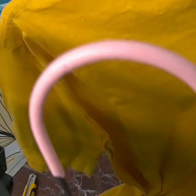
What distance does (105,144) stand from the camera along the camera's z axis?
392 mm

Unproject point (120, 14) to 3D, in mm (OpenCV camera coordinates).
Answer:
(22, -79, 256)

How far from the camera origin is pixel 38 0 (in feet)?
0.81

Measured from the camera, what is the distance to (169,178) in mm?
517

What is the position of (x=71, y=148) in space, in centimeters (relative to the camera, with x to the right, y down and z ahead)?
(-4.2, 6.9, 39.6)

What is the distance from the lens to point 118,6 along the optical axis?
0.822ft

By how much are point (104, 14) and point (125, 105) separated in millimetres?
148

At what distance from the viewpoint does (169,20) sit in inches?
10.38

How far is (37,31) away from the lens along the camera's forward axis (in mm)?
269

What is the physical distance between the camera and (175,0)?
0.25 meters

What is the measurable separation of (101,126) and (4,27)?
19.6cm

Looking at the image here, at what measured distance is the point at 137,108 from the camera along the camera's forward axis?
1.236ft

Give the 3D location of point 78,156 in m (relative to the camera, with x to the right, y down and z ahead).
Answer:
(-0.033, 0.083, 0.408)

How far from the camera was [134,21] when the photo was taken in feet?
0.86

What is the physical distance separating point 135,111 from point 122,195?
24.3 centimetres
